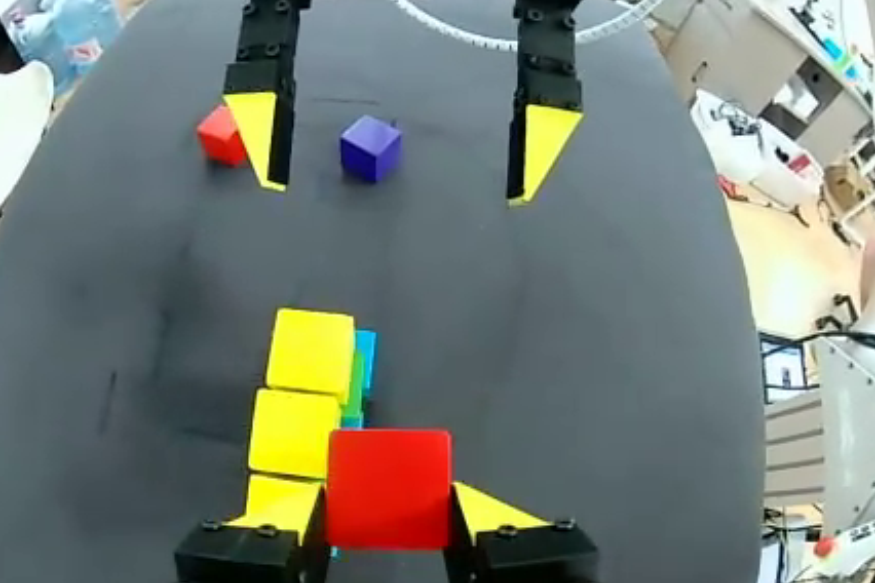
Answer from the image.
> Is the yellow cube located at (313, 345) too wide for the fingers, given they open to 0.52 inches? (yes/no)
Yes
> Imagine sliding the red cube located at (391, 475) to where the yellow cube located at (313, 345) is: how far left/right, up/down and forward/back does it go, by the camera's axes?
1 inch to the left; 1 inch up; 2 inches forward
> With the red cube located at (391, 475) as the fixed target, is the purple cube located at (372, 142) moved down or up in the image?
Down
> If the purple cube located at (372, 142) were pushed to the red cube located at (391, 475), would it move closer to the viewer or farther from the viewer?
Closer
